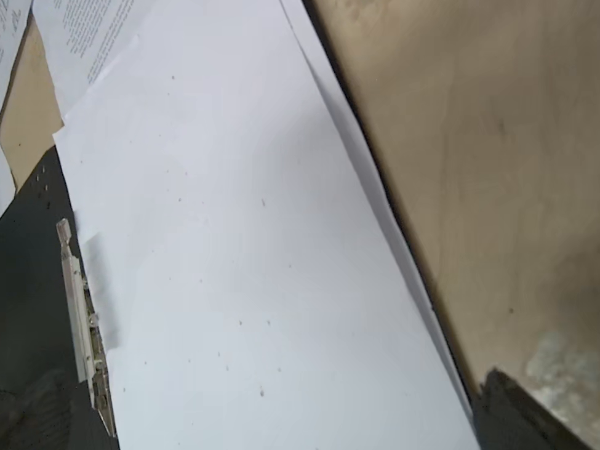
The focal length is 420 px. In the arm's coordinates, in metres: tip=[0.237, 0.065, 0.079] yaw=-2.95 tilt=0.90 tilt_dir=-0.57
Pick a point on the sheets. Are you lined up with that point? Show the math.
Sheets: at (254, 247)
Where the gripper would land if lowered vertically: (400, 337)
Offset right in the image ≈ -0.067 m
Offset up in the image ≈ 0.025 m
Image right, in the arm's axes = (cos(yaw), sin(yaw)) = (cos(-2.95), sin(-2.95)) = (-0.982, -0.190)
Image up, in the arm's axes = (-sin(yaw), cos(yaw)) = (0.190, -0.982)
Move = offset right × image right + offset up × image up = -0.067 × (-0.982, -0.190) + 0.025 × (0.190, -0.982) = (0.071, -0.012) m
Target = tip + move = (0.237, 0.065) + (0.071, -0.012) = (0.308, 0.053) m
Length of the move = √(0.071² + (-0.012)²) = 0.072 m
Lined up (within 0.02 m)? 0.072 ≥ 0.02, so no
